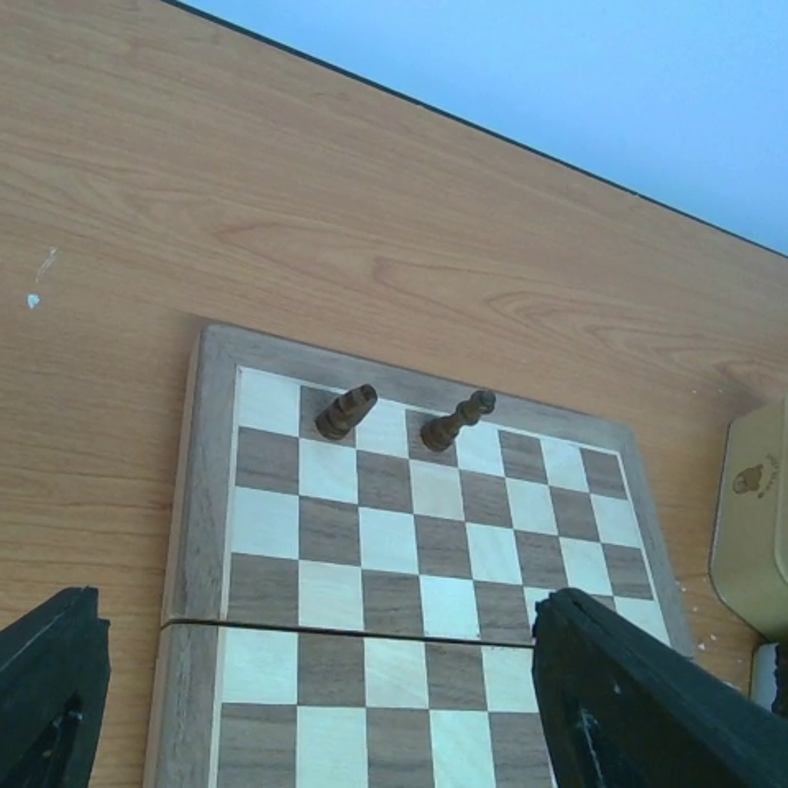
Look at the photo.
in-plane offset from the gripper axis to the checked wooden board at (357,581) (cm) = 1.6 to the right, 12.5 down
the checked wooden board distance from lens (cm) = 28.8
